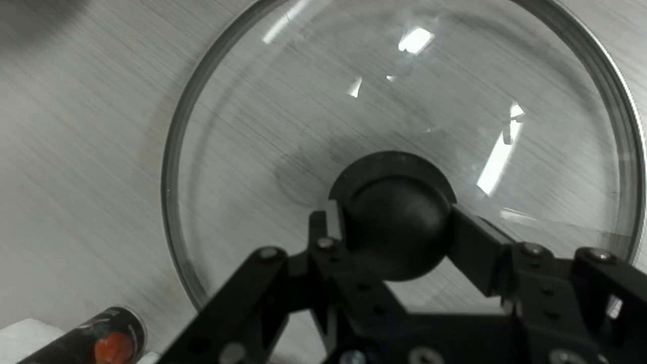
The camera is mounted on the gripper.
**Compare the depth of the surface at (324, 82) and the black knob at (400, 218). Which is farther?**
The surface at (324, 82)

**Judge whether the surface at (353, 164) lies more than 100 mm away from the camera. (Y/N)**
Y

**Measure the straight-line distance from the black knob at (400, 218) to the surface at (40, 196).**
274 mm

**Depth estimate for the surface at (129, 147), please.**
257 mm

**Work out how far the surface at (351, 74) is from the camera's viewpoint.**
219 mm

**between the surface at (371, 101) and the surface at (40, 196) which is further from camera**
The surface at (40, 196)

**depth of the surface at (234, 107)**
237 mm

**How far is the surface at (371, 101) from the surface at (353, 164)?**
61 mm

